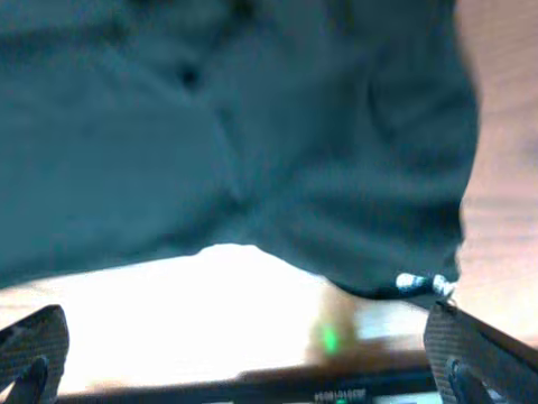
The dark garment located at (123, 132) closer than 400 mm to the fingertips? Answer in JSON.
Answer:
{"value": true}
